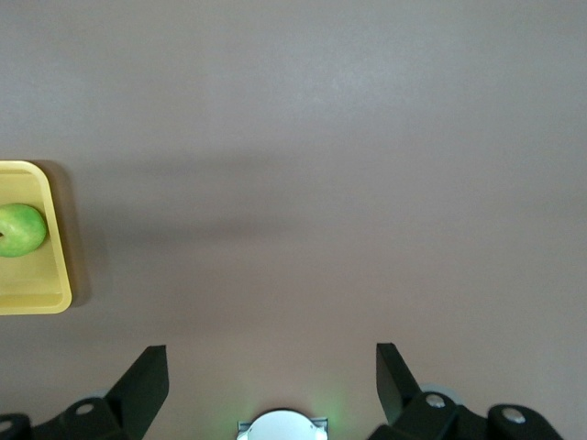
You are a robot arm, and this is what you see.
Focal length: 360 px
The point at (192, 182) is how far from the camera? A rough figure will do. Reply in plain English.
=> The estimated depth of the point at (192, 182) from the camera is 58 cm.
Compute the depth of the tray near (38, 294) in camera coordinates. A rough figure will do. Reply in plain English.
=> The camera is separated from the tray near (38, 294) by 62 cm.
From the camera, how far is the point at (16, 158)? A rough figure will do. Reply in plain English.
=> The distance between the camera and the point at (16, 158) comes out to 56 cm.
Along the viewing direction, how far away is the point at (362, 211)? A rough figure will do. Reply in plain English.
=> Along the camera's viewing axis, the point at (362, 211) is 60 cm out.
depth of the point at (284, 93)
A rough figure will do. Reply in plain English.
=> As far as I can tell, the point at (284, 93) is 55 cm from the camera.
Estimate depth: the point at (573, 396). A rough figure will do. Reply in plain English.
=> The depth of the point at (573, 396) is 73 cm.
